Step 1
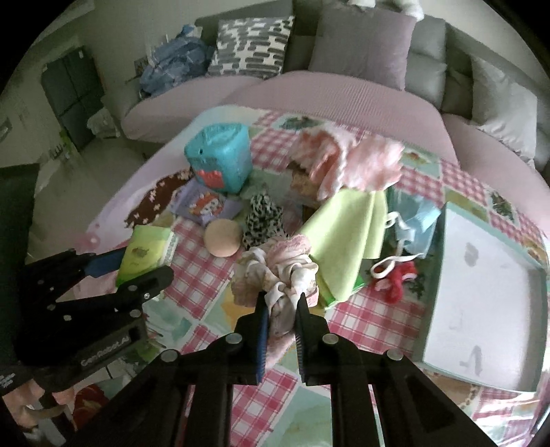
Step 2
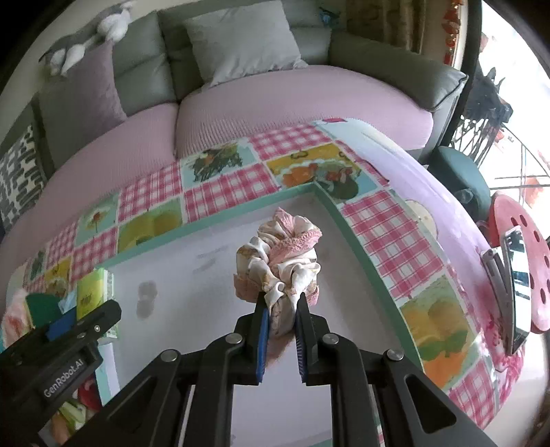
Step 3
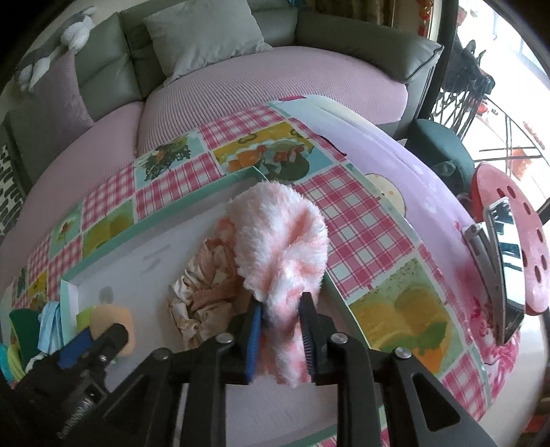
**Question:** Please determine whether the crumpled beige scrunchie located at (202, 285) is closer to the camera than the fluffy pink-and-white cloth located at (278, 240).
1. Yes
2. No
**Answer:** 2

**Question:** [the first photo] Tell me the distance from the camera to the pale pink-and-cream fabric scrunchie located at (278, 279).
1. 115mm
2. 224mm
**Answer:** 1

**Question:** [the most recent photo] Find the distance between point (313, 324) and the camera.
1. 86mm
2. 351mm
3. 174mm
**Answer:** 1

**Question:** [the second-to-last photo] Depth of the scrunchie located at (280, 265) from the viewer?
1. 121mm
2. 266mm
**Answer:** 1

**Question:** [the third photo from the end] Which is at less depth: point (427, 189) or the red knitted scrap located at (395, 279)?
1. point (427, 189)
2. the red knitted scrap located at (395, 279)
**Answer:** 2

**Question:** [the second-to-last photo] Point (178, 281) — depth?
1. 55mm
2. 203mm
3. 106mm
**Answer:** 2

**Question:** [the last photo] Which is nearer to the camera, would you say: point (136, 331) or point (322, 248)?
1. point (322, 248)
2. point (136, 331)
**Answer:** 1

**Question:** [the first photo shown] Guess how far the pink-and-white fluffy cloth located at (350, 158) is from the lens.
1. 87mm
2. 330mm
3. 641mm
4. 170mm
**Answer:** 4

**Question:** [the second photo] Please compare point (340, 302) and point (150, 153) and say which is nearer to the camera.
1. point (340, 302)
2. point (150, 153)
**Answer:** 1

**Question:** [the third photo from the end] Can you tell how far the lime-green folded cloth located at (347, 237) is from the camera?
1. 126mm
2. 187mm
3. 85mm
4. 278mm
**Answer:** 2

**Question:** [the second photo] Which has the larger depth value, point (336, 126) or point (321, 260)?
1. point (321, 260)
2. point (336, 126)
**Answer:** 2

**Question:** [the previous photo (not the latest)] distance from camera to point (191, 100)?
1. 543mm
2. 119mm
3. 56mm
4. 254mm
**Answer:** 1

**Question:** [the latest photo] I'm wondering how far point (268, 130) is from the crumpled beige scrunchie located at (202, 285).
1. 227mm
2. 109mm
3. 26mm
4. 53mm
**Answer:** 1

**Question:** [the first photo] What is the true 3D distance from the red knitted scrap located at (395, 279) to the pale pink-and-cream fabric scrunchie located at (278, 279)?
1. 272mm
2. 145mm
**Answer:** 2

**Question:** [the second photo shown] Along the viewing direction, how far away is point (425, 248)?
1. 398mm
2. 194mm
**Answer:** 2

